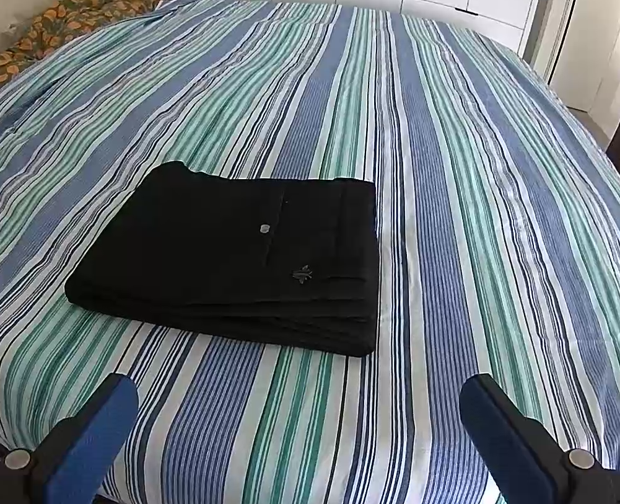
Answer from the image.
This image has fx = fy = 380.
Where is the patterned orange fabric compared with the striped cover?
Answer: The patterned orange fabric is next to the striped cover, at its far left edge.
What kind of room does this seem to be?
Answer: A bedroom
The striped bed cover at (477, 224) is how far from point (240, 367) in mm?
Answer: 362 mm
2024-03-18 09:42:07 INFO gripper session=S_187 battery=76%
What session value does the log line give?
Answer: The log line gives the session as S_187.
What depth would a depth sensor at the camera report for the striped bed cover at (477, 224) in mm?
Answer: 487 mm
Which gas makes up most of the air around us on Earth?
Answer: Nitrogen
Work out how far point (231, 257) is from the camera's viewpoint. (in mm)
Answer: 371 mm
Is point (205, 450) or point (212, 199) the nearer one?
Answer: point (205, 450)
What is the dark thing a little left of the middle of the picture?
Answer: It is a folded black piece of fabric, which looks like a garment.
